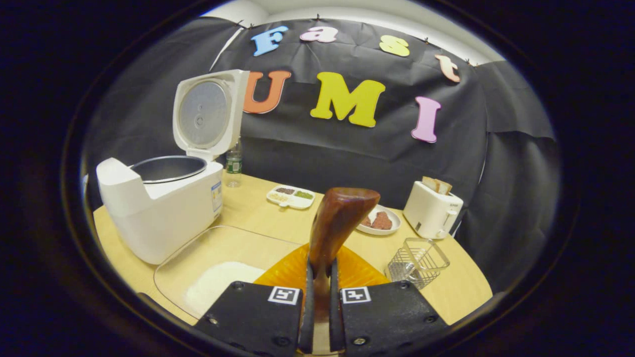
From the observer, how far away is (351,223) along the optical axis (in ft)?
0.267

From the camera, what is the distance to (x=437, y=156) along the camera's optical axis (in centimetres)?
72.5

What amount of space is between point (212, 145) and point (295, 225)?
12.55 inches

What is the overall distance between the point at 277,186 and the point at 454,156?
99.9 centimetres

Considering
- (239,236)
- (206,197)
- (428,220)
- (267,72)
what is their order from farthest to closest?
1. (267,72)
2. (428,220)
3. (239,236)
4. (206,197)

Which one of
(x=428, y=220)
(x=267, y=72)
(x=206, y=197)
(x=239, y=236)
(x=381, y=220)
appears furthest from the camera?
(x=267, y=72)

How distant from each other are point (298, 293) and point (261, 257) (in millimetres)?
259

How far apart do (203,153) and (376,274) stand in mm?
435

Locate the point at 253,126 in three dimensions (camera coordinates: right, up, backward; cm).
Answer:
(-33.4, 30.7, -75.4)

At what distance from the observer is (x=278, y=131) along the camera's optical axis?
2.534 feet

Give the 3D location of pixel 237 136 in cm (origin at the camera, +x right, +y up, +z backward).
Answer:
(-18.0, 10.7, -31.9)

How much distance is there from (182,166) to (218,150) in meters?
0.121

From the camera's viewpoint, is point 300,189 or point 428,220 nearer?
point 428,220

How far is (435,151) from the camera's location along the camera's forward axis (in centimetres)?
72.1

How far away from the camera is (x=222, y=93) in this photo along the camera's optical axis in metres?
0.268

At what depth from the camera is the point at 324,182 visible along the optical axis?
0.866m

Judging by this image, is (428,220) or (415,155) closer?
(428,220)

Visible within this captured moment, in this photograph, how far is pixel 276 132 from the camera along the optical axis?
774 mm

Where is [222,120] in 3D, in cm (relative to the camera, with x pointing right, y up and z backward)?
(-21.3, 14.9, -29.5)

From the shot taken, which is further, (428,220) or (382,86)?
(382,86)

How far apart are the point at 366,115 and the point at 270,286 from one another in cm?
85.6

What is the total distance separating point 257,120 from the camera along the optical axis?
2.446 feet

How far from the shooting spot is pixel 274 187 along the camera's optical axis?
2.091 ft
